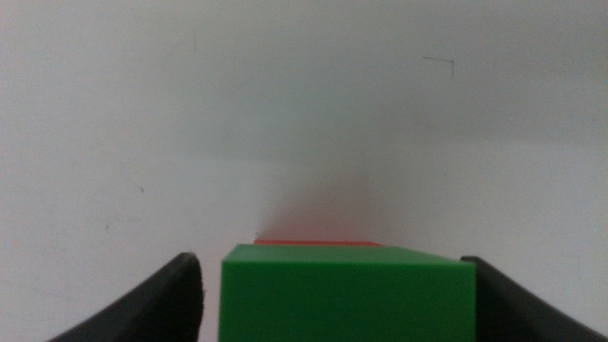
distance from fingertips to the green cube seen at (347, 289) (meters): 0.029
